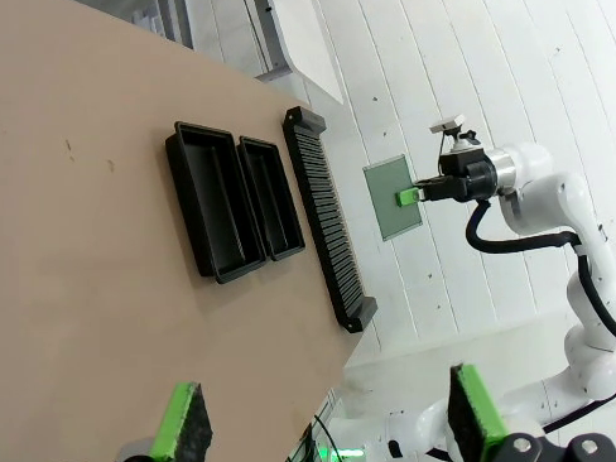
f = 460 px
Need depth of the held BCB @ [393, 198] from the camera. Tell me briefly.
About 69 centimetres from the camera.
Tell me the distance from the camera to pixel [226, 105]. Answer in a sentence.
The depth is 69 centimetres.
nearer the camera? pixel [463, 72] or the trays @ [235, 198]
Tell me briefly.
The trays @ [235, 198], it seems.
How far does pixel [567, 266] lie from the point of view of this shot? Tell me briefly.
179 centimetres from the camera.
Which is the far one, pixel [177, 1] or pixel [403, 303]? Answer in a sentence.
Pixel [177, 1] is the farther one.
